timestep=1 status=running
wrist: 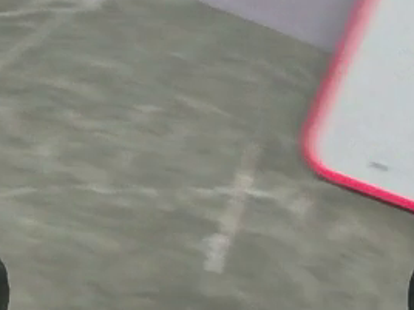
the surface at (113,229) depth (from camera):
40.3 cm
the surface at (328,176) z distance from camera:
44.1 cm
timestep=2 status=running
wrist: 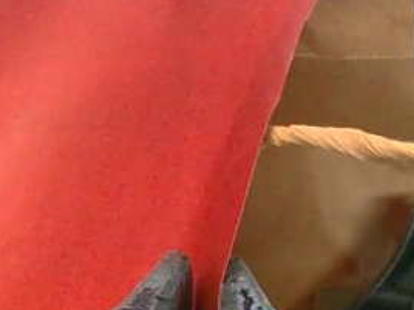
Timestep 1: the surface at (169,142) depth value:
44.9 cm
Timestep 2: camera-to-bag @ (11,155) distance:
20.2 cm
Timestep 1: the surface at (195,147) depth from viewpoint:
45.2 cm
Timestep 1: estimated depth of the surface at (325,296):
40.9 cm
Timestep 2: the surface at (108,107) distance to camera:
19.4 cm
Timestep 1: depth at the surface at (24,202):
39.9 cm
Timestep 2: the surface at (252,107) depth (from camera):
16.5 cm
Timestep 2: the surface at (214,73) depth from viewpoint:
18.0 cm
